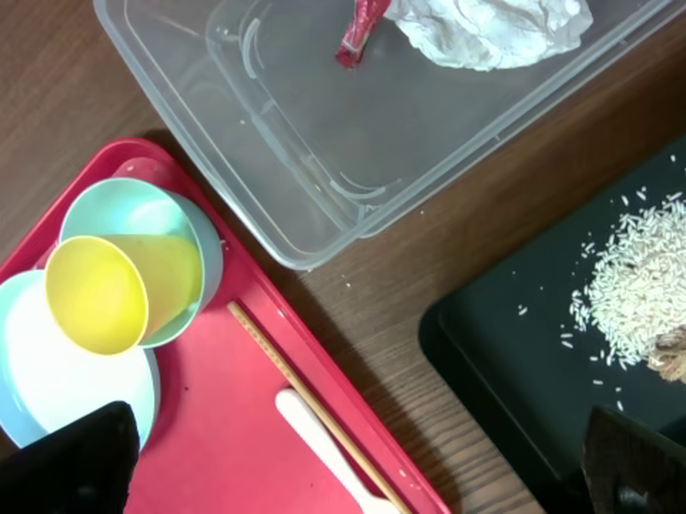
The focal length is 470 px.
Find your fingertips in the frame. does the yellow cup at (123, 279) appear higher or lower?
Higher.
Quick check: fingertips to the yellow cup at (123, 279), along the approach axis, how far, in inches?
7.7 inches.
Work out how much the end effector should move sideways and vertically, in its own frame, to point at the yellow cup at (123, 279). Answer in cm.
Left by 15.5 centimeters, down by 6.8 centimeters.
